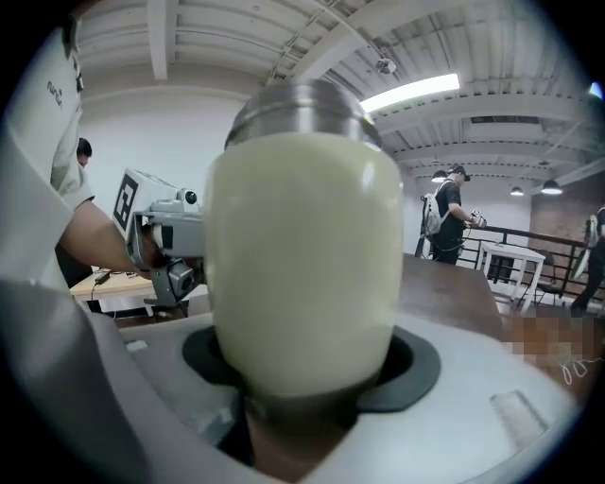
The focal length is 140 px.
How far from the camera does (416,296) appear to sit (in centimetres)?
40.8

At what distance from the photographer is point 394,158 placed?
11.105ft

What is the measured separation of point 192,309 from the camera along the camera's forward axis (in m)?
0.35

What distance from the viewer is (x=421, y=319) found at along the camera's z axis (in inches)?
11.64

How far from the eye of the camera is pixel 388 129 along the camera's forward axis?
1.95 metres

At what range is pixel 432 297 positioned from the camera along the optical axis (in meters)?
0.38

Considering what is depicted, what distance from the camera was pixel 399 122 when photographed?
176.0 centimetres

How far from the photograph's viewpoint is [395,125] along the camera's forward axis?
1830 millimetres
